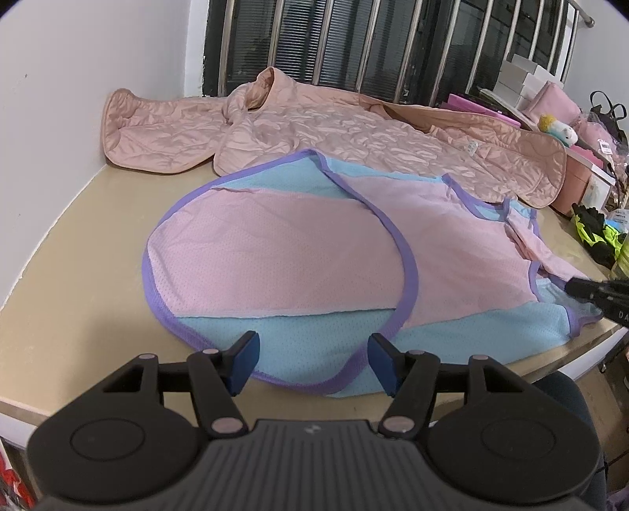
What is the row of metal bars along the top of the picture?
A metal railing
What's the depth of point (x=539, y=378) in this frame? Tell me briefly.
Close to 18.4 centimetres.
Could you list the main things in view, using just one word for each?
Garments, table, railing, window, boxes, wall, gripper
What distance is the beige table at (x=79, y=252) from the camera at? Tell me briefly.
Roughly 20.3 centimetres from the viewpoint.
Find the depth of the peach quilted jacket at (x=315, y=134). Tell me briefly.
47.3 centimetres or so.
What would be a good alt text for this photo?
A pink and blue garment with purple trim lies on a beige surface in front of a quilted pink one, with a black gripper in the foreground.
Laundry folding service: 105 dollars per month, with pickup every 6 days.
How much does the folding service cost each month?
The folding service costs 105 dollars per month.
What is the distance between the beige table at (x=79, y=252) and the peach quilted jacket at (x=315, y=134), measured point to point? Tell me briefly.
Around 40.7 centimetres, point to point.
